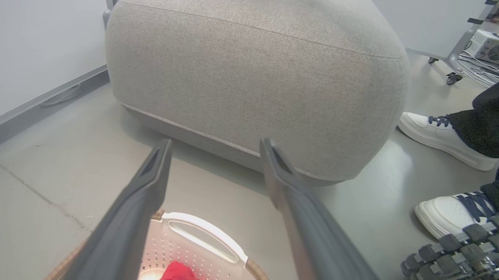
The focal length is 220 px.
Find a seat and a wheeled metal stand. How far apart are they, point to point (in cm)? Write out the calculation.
Seat: at (246, 57), depth ~ 33.2 cm
Wheeled metal stand: at (452, 78), depth ~ 105.3 cm
Difference in the image plane ~ 114.0 cm
Depth difference = 105.3 - 33.2 = 72.1 cm
Total distance = sqrt(difference in the image plane**2 + depth difference**2) = sqrt(114.0**2 + 72.1**2) = 134.9 cm
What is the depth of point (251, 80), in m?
0.341
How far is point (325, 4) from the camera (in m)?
0.366
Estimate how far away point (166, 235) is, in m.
0.288
